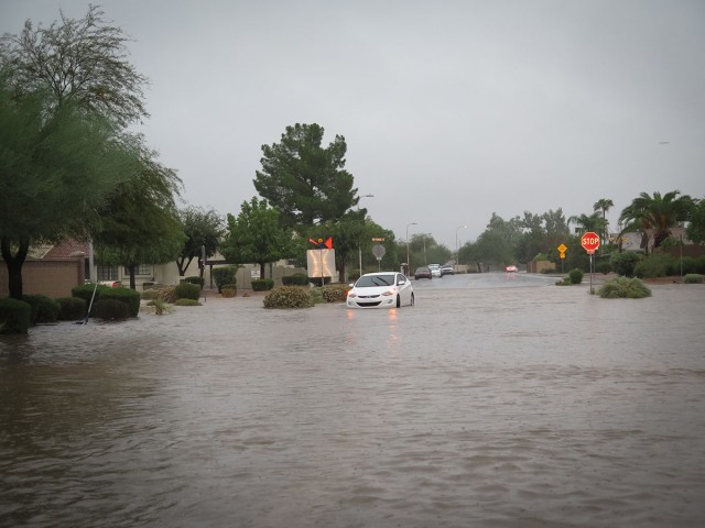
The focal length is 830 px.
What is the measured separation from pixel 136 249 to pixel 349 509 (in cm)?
2618

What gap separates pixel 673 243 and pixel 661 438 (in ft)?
194

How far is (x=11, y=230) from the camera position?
17359mm

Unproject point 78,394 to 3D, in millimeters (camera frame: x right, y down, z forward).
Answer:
(-3889, 1854, 11750)

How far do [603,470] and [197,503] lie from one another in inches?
124

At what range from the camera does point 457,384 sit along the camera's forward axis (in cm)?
1162

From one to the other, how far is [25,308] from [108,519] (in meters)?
19.1

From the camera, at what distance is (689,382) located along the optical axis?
11250mm

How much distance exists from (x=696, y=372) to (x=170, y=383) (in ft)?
25.8

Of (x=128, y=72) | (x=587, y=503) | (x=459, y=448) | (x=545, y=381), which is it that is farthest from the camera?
(x=128, y=72)

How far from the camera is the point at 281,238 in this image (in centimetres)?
6575

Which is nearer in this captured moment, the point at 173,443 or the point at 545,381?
the point at 173,443

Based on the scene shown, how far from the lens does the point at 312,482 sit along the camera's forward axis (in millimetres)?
6375

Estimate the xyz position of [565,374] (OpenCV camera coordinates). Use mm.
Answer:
(3171, 1647, 12305)

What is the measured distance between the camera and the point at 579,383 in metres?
11.4

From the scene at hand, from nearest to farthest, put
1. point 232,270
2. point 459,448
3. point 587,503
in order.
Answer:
point 587,503, point 459,448, point 232,270

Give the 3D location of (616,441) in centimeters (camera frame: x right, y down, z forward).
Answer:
(242, 163, 760)

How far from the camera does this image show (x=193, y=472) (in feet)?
22.3

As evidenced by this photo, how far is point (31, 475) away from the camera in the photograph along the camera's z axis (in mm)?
6848

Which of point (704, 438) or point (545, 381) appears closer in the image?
point (704, 438)

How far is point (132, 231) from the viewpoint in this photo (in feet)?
92.7

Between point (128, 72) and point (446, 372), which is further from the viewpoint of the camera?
point (128, 72)

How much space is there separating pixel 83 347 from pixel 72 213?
3116 millimetres
